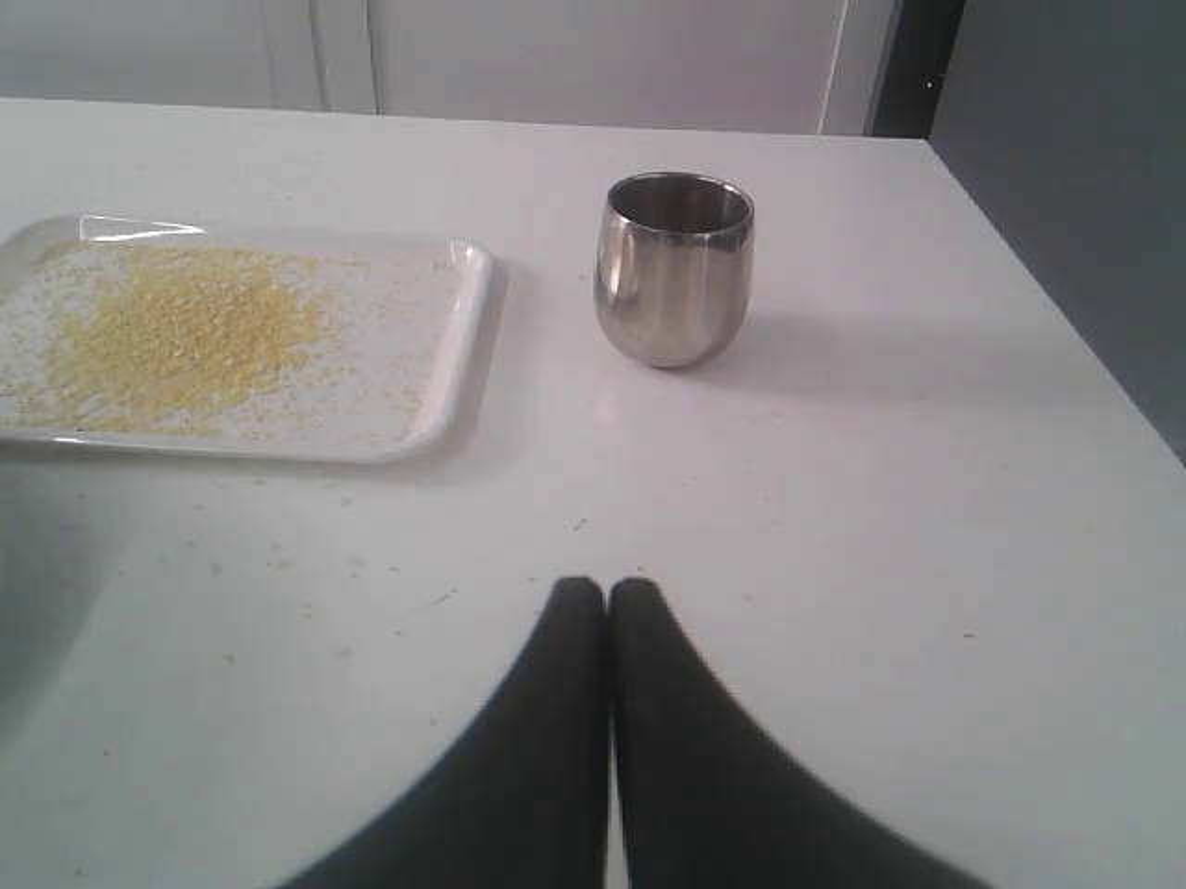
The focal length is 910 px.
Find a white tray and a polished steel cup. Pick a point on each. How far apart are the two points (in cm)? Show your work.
White tray: at (373, 399), depth ≈ 42.0 cm
Polished steel cup: at (693, 213), depth ≈ 45.3 cm
Difference across the image ≈ 17.7 cm
Depth difference = 45.3 − 42.0 = 3.3 cm
Total distance = √(difference across the image² + depth difference²) = √(17.7² + 3.3²) = 18.0 cm
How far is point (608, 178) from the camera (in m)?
0.64
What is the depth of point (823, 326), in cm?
49.1
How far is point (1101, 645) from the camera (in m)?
0.33
